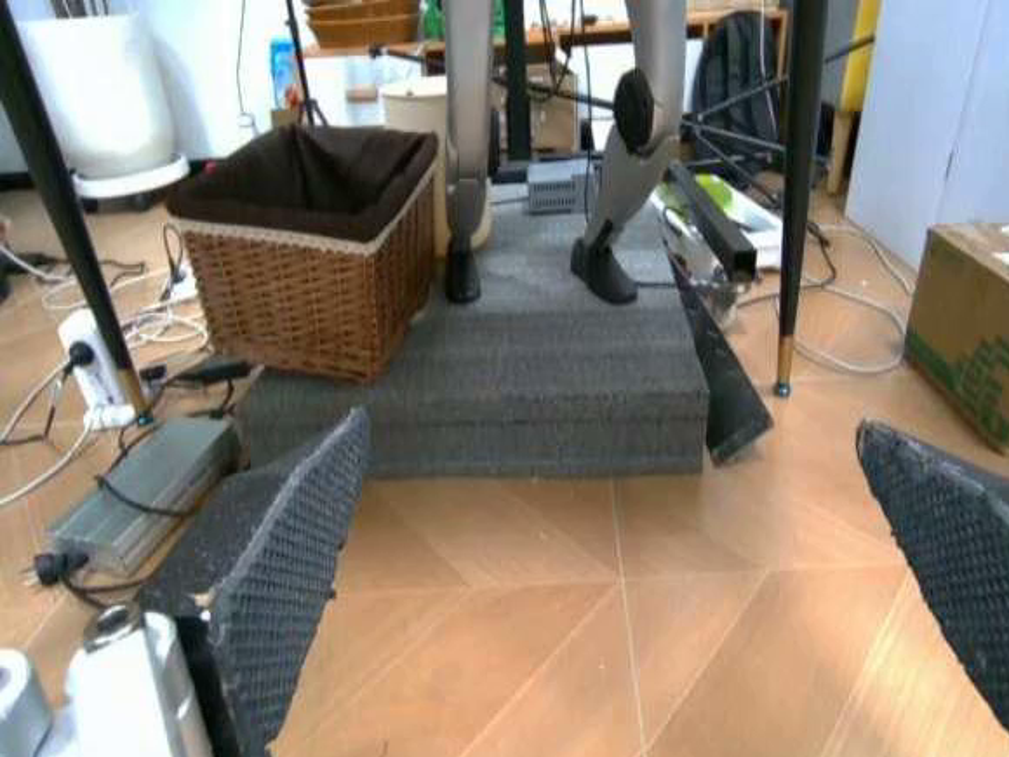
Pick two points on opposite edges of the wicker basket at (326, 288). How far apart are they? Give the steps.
Actual span ~ 42.0 cm
Edge pixels: (204, 313), (433, 268)
Apparent span = sqrt((433 - 204)**2 + (313 - 268)**2) = 233 px
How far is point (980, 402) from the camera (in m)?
0.943
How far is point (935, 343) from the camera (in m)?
1.046
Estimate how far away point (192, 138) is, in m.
2.411
